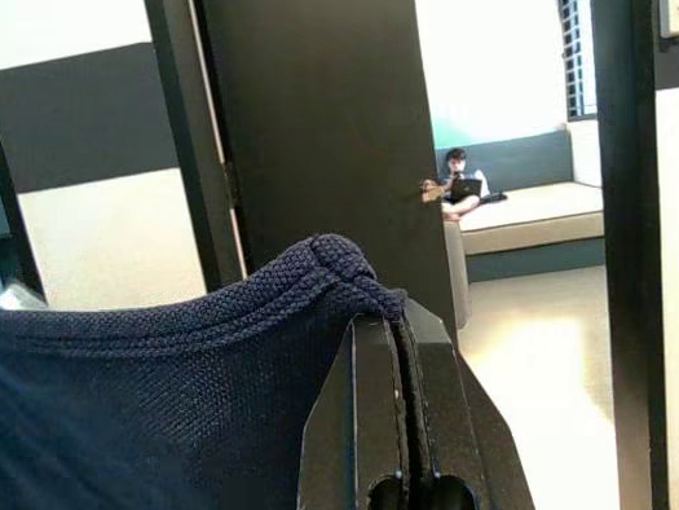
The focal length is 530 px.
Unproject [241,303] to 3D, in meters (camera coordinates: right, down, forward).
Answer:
(-0.019, 0.009, 0.100)

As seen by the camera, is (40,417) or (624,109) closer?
(40,417)

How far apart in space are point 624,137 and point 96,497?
0.91 metres

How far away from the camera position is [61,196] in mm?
935

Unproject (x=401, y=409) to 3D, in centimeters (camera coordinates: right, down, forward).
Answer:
(0.9, 2.2, 7.5)

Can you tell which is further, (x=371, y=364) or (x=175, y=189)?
(x=175, y=189)

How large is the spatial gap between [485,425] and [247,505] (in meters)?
0.07

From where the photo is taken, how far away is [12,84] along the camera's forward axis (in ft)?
3.02

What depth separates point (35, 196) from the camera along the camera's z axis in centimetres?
94.4

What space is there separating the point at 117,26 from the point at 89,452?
924mm

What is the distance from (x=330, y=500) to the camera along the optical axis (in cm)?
6.5

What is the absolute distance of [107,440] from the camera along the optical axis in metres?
0.12

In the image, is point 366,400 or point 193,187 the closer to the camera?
point 366,400

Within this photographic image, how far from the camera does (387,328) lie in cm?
9.0

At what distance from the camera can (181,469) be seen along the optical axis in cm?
11.7

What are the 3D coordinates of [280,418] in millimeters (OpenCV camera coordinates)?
(-12, 33, 107)

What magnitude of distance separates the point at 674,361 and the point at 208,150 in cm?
91.7

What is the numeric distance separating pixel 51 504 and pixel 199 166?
849 millimetres

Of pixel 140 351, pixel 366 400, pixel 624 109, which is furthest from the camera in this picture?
pixel 624 109

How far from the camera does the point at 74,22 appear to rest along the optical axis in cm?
88.3

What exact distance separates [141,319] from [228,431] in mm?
29

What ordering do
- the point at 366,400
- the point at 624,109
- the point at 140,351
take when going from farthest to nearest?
1. the point at 624,109
2. the point at 140,351
3. the point at 366,400

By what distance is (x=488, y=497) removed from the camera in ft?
0.21
